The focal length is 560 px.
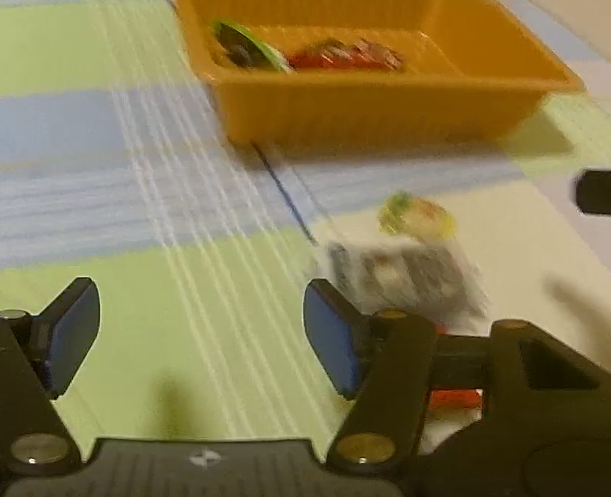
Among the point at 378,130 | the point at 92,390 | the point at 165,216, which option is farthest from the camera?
the point at 378,130

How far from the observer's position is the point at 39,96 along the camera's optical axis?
322 millimetres

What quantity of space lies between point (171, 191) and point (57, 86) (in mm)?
125

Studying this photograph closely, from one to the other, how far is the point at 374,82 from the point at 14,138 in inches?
8.26

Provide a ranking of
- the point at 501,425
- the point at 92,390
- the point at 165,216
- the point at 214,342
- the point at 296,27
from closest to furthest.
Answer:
the point at 501,425 → the point at 92,390 → the point at 214,342 → the point at 165,216 → the point at 296,27

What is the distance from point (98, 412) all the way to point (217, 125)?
7.94 inches

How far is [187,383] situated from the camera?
0.727 feet

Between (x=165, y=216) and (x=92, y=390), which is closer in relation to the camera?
(x=92, y=390)

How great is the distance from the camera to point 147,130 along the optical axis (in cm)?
32.4

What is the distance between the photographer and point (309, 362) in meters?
0.242

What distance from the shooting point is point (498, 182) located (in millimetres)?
356

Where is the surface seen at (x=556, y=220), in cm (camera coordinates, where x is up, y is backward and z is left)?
(1.3, -34.0, -16.6)

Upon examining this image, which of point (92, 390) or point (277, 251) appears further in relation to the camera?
point (277, 251)

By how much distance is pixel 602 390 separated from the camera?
0.247 feet

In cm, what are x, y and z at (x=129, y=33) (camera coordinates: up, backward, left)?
(16.8, -39.8, 13.6)

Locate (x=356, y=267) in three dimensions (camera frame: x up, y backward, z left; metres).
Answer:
(-0.009, -0.254, -0.023)

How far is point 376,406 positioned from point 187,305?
181 millimetres

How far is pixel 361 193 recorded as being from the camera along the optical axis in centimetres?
32.2

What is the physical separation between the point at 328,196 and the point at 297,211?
0.023 metres

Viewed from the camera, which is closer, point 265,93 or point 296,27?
point 265,93

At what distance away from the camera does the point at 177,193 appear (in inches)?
11.57

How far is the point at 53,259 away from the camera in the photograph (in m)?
0.245

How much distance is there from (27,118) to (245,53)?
155 mm
